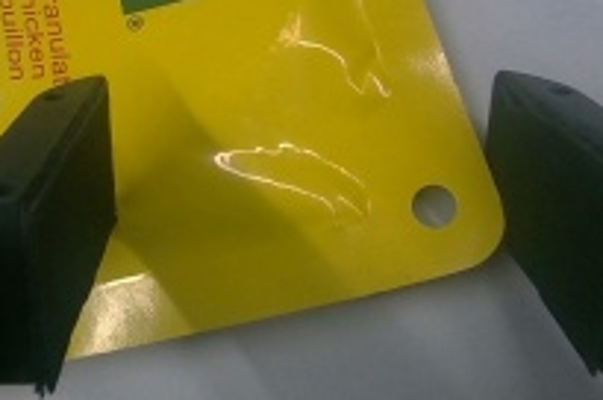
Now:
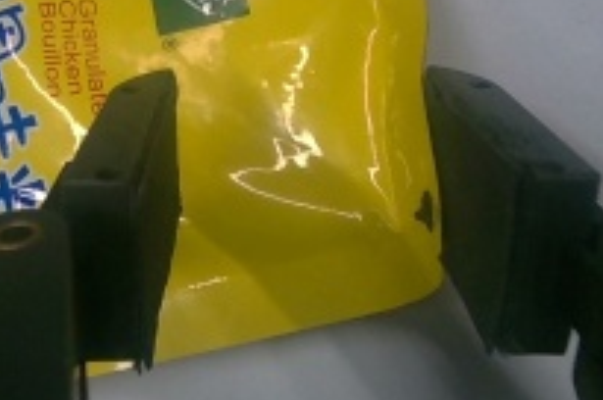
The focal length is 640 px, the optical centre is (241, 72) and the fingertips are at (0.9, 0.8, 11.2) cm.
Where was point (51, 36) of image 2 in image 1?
[10, 13]
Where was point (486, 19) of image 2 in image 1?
[466, 6]
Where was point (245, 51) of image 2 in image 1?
[215, 31]
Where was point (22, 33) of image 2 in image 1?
out of view
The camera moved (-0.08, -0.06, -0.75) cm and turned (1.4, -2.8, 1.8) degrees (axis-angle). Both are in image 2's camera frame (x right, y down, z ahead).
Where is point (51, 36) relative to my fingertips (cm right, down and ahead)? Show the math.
In image 1: (10, 13)
Lens distortion: small
Corrected for the turn = (10, 13) rotated by (-1.4, 2.8, -1.8) degrees = (44, 36)
Shift in x = 44 - 51 = -7 px, too small to triangulate
Depth ≈ 13.5 cm
Right of the camera = (x - centre x) × depth / focal length = (51 - 241) × 13.5 / 640 = -4.0 cm
Down from the camera = (y - centre y) × depth / focal length = (36 - 72) × 13.5 / 640 = -0.8 cm
Offset = (right, down, depth) - fingertips = (-4.0, -0.8, 13.5) - (0.9, 0.8, 11.2) = (-4.9, -1.6, 2.3) cm
Between the fingers? no
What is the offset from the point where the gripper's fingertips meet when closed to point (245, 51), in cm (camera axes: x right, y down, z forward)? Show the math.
In image 1: (215, 31)
Lens distortion: small
Corrected for the turn = (215, 31) rotated by (-1.4, 2.8, -1.8) degrees = (245, 47)
Shift in y = 47 - 51 = -4 px, too small to triangulate
Depth ≈ 10.7 cm
Right of the camera = (x - centre x) × depth / focal length = (245 - 241) × 10.7 / 640 = 0.1 cm
Down from the camera = (y - centre y) × depth / focal length = (51 - 72) × 10.7 / 640 = -0.4 cm
Offset = (right, down, depth) - fingertips = (0.1, -0.4, 10.7) - (0.9, 0.8, 11.2) = (-0.8, -1.2, -0.5) cm
Between the fingers? maybe
